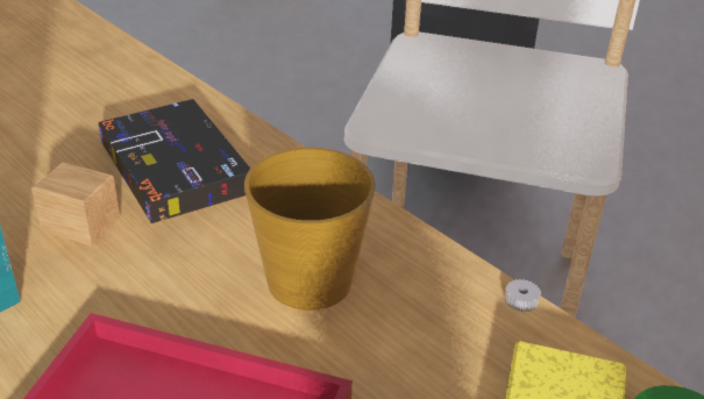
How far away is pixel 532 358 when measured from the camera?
52.9 centimetres

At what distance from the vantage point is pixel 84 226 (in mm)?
628

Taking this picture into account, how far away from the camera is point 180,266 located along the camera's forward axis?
62.4 cm

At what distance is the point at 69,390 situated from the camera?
1.725 ft

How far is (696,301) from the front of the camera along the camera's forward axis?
1.80 m

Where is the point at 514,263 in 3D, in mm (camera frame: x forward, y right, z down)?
(1875, 347, 136)

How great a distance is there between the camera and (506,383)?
0.55 meters

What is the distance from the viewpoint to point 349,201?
603 millimetres

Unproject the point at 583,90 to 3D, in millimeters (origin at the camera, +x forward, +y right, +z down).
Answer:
(1548, 406, -192)

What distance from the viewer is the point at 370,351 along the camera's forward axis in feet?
1.85

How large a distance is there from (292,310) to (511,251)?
4.491 feet

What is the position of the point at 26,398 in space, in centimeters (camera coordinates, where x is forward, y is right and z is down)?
(50.1, -18.9, 11.5)

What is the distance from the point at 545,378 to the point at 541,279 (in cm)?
135.0

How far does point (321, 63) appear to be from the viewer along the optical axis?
257.5cm
